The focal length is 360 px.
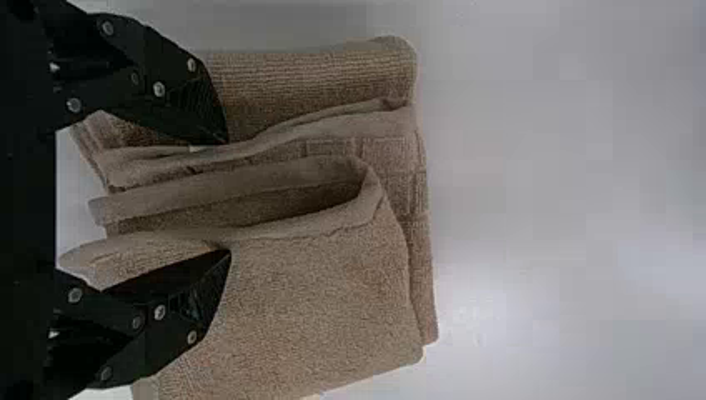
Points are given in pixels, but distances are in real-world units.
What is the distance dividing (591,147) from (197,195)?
0.933 feet

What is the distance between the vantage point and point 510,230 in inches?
11.11

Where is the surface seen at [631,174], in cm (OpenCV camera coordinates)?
(22.7, -2.0, 29.8)

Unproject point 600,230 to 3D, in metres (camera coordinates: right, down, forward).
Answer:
(0.208, 0.028, 0.309)

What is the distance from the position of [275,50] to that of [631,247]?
0.345 meters

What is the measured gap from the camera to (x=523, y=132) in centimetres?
25.7

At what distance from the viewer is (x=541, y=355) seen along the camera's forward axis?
34.0 cm

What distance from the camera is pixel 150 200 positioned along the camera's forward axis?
197 mm

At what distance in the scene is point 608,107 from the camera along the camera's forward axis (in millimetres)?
270

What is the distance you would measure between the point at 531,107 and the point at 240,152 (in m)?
0.198

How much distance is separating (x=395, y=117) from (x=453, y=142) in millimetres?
49

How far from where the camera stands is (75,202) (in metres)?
0.205

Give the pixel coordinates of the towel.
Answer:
(317,292)

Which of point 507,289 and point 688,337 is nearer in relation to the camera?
point 507,289

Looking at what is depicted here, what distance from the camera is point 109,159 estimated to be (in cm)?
19.1

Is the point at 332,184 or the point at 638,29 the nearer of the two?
the point at 332,184

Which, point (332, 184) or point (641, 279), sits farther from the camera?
point (641, 279)

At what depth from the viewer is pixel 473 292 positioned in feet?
0.959
